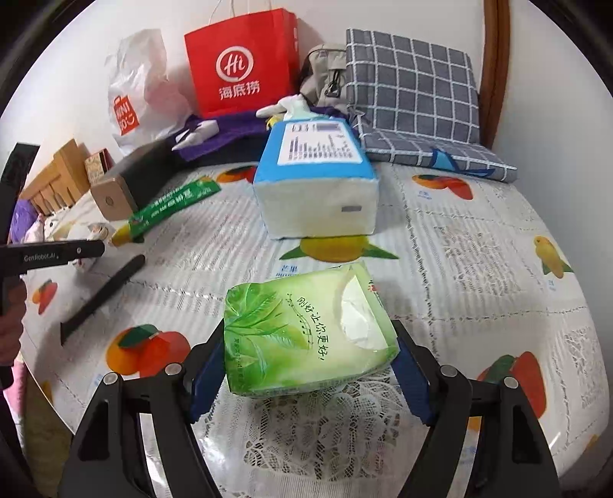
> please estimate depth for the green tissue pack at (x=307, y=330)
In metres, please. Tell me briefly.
It's 0.097 m away.
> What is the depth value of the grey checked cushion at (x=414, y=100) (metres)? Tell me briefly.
Somewhere near 0.321 m.
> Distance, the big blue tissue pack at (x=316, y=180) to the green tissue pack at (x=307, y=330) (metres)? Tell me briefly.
roughly 0.099 m
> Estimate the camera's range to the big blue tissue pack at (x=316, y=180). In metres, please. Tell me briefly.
About 0.151 m.
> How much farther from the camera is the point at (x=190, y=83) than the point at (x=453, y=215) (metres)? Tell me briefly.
My estimate is 0.229 m.
